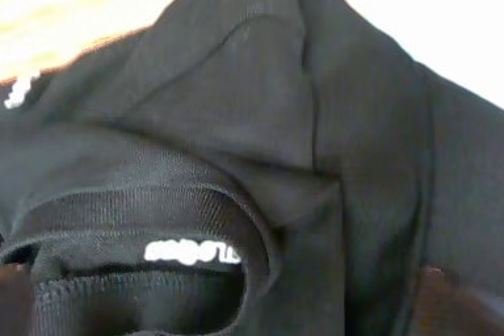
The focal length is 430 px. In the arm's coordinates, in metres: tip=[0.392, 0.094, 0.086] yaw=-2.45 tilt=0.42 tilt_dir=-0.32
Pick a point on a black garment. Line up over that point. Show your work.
Black garment: pixel (250, 131)
Where the gripper would land: (270, 206)
Offset right in the picture ~ -0.010 m
Offset up in the picture ~ 0.029 m
Picture right, in the arm's axes = (cos(yaw), sin(yaw)) = (cos(-2.45), sin(-2.45)) = (-0.770, -0.638)
Picture up, in the arm's axes = (-sin(yaw), cos(yaw)) = (0.638, -0.770)
Move = offset right * picture right + offset up * picture up = -0.010 * (-0.770, -0.638) + 0.029 * (0.638, -0.770) = (0.026, -0.016) m
Goal = tip + move = (0.392, 0.094) + (0.026, -0.016) = (0.418, 0.078) m
Distance to move = sqrt(0.026**2 + (-0.016)**2) = 0.031 m
Lined up already (within 0.02 m)? 0.031 >= 0.02, so no
